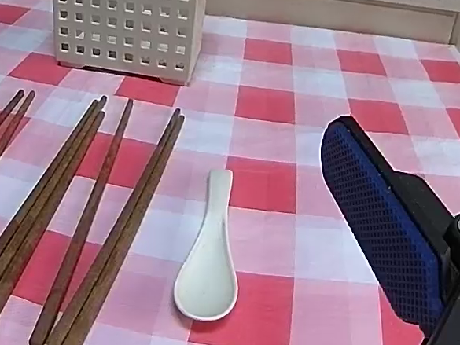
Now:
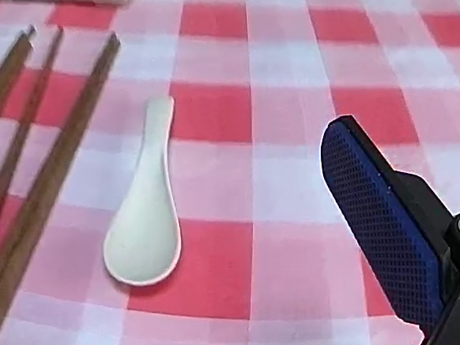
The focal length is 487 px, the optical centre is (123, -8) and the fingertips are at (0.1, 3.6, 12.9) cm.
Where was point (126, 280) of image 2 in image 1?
[192, 316]
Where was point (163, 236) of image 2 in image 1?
[223, 283]
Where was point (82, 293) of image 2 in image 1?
[150, 327]
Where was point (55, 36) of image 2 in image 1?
[125, 107]
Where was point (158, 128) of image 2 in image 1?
[220, 195]
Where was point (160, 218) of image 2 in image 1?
[220, 269]
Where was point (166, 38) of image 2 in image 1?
[223, 117]
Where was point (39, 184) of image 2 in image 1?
[114, 235]
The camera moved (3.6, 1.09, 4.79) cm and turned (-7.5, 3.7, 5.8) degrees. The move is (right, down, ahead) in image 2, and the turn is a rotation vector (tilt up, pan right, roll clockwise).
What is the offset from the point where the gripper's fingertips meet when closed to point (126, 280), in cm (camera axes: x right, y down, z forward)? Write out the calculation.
Same point in image 1: (192, 316)
Lens distortion: too large to triangulate
Depth ≈ 18.2 cm
Right of the camera ≈ 0.1 cm
Down from the camera ≈ 12.3 cm
Offset = (right, down, depth) − fingertips = (0.1, 12.3, 18.2) − (0.1, 3.6, 12.9) = (0.0, 8.7, 5.3) cm
Between the fingers? no
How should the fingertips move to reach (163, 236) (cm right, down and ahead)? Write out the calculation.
Same point in image 1: (223, 283)
Lens distortion: too large to triangulate
Depth ≈ 21.1 cm
Right of the camera ≈ 1.9 cm
Down from the camera ≈ 11.6 cm
Offset = (right, down, depth) − fingertips = (1.9, 11.6, 21.1) − (0.1, 3.6, 12.9) = (1.8, 8.0, 8.2) cm
Between the fingers? no
